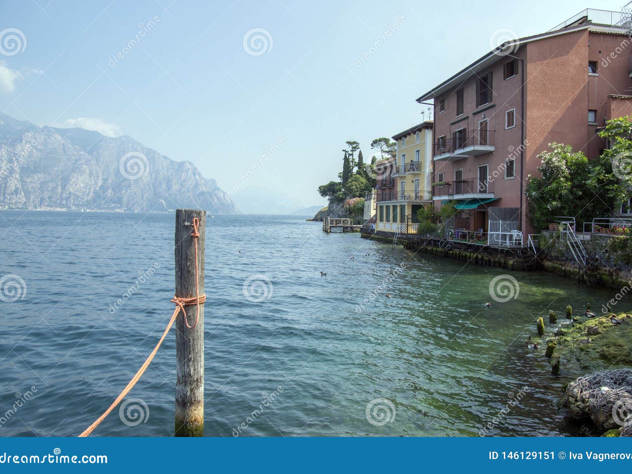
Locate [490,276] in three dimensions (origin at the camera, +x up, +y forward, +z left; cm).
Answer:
(-239, 2586, -1062)

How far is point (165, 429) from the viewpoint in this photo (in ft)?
25.7

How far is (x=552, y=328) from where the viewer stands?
14331mm

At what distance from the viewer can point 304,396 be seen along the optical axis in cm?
947

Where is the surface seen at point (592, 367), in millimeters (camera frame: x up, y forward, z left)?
(-3179, 10350, -6758)

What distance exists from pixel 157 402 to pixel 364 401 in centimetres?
438

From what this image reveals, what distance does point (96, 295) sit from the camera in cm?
2075

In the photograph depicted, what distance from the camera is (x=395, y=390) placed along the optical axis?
9696 millimetres

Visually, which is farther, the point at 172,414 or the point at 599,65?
the point at 599,65

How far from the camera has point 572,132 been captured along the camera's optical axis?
2906cm

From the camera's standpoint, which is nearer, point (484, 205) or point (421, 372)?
point (421, 372)

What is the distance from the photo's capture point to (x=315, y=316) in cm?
1706

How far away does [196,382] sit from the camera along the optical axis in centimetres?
616

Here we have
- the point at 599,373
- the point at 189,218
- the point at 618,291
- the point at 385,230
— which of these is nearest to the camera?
the point at 189,218

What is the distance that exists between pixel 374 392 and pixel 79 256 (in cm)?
3664

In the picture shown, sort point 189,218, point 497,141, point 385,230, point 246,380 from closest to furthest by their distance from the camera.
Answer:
point 189,218 → point 246,380 → point 497,141 → point 385,230

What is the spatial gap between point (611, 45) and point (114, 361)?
119 ft

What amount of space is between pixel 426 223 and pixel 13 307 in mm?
33611

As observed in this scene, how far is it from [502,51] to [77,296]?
31.0m

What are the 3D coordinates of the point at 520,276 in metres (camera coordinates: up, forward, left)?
(-2.35, 25.13, -12.15)

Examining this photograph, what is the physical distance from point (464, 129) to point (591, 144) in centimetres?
1049

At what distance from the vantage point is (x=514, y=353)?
39.4ft

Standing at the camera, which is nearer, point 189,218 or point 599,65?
point 189,218
